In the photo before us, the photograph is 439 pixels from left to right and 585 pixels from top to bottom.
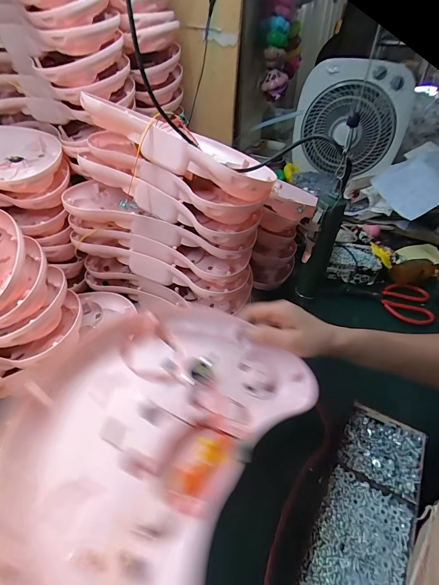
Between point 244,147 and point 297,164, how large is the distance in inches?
7.79

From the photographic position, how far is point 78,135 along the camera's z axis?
681 mm

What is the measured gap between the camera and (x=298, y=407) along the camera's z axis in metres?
0.378

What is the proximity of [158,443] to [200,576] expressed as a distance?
0.108m

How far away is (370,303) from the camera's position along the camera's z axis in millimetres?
728

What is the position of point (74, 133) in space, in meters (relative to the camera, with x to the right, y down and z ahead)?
(-0.313, -0.345, 0.712)

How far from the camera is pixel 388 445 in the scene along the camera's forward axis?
0.454 m

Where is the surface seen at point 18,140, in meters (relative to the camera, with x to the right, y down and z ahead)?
(-0.416, -0.315, 0.680)

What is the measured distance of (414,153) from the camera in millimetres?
908

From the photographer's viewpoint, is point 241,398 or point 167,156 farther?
point 167,156

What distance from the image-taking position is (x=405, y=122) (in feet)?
3.314

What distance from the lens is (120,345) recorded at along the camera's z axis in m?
0.373

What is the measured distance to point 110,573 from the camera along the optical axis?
0.239 m

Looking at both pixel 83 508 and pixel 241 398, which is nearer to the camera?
pixel 83 508

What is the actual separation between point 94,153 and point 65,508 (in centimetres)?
52.7

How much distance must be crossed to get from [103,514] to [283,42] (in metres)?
1.171

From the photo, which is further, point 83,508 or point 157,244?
point 157,244

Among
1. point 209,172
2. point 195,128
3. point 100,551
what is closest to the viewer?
point 100,551

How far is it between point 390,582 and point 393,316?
1.543 ft

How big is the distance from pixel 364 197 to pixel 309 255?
55.3 cm

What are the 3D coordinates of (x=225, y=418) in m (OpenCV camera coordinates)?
(0.007, 0.136, 0.355)

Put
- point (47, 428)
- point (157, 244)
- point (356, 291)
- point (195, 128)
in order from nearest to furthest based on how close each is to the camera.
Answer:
point (47, 428) → point (157, 244) → point (356, 291) → point (195, 128)

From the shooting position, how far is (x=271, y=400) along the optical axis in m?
0.394
